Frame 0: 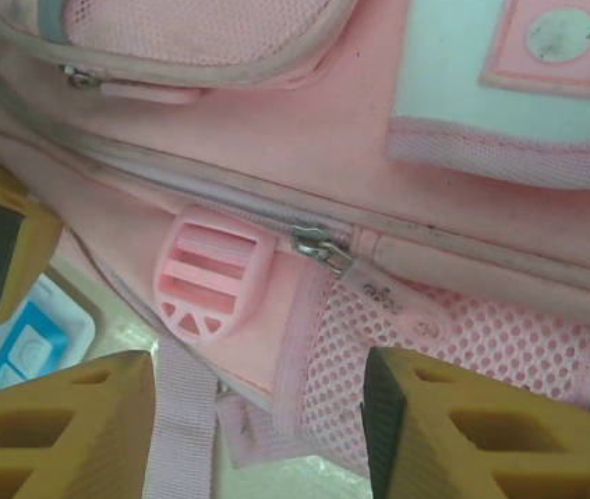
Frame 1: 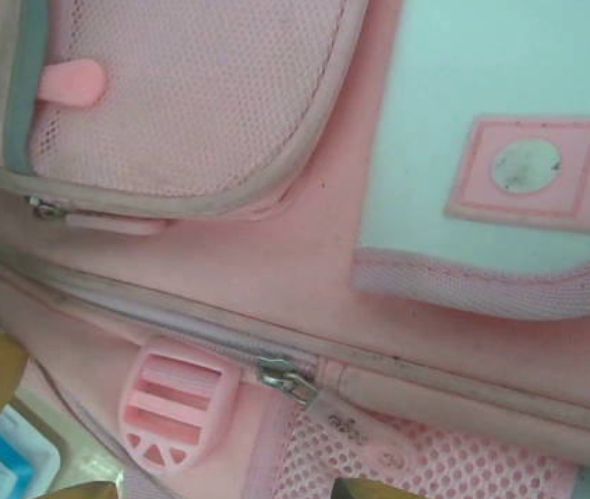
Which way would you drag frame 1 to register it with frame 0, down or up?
Up
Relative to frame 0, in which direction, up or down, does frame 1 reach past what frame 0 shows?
Up
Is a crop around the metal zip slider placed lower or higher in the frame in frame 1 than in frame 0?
Lower
